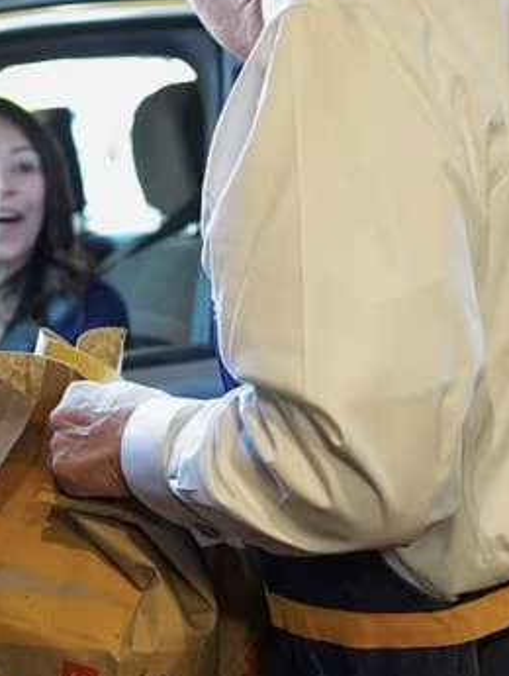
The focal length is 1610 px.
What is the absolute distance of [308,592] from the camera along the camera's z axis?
125cm

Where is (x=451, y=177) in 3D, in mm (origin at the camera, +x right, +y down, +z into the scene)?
(130, -106, 1059)

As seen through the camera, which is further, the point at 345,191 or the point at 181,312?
the point at 181,312

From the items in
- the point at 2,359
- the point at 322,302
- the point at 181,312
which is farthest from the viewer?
the point at 181,312

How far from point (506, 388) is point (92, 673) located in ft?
1.40

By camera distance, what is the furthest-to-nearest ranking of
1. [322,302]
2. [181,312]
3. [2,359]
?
1. [181,312]
2. [2,359]
3. [322,302]

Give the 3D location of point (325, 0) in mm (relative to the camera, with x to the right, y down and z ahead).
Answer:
(48, -224, 1078)

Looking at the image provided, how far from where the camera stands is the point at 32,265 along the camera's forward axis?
2.39 meters

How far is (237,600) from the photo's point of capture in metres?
1.42

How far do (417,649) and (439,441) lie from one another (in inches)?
8.9

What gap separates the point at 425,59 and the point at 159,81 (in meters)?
1.29

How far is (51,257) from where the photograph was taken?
2.40 metres

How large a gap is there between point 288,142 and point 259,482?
0.23 meters

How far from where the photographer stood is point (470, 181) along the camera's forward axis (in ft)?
3.53

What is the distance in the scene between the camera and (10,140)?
2359mm

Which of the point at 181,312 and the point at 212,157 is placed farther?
the point at 181,312

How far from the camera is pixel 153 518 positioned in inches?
53.0

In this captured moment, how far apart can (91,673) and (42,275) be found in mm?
1157

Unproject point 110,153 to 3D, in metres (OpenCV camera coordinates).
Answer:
(-0.21, -0.27, 2.40)

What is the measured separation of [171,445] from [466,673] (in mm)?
277

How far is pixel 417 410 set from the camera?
1.03 meters

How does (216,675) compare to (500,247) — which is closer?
(500,247)

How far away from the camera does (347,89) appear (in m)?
1.05
